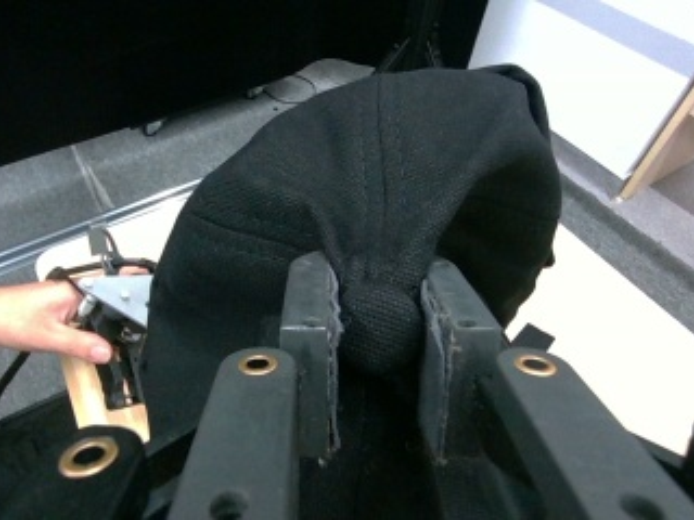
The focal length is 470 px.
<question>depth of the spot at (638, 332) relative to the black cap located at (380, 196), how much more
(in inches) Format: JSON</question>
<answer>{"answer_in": 16.4}</answer>
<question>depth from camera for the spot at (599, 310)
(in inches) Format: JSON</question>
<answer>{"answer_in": 21.3}</answer>
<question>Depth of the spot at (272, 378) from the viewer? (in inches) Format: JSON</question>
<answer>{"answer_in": 2.7}</answer>
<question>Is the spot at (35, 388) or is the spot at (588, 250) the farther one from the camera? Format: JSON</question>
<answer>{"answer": "spot at (35, 388)"}</answer>
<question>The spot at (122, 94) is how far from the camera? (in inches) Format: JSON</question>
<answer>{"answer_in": 59.5}</answer>
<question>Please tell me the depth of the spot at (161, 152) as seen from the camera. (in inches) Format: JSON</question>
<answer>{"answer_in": 64.4}</answer>
